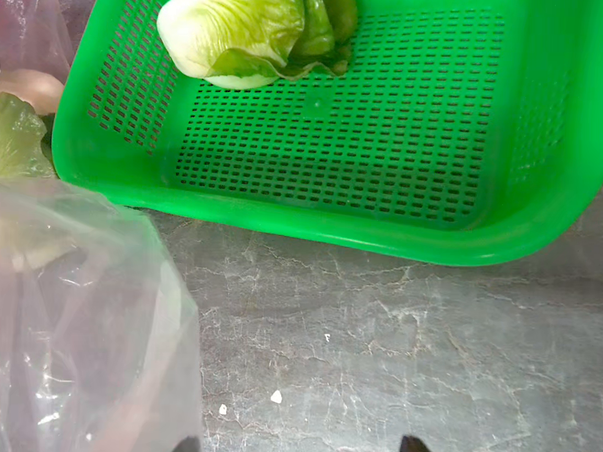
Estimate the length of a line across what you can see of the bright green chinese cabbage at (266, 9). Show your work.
Actual size ≈ 16.1 cm
Endpoints: (161, 9), (357, 9)
Apparent size = 357 - 161 = 196 px
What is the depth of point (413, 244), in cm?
18.4
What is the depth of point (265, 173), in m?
0.334
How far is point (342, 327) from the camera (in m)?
0.285
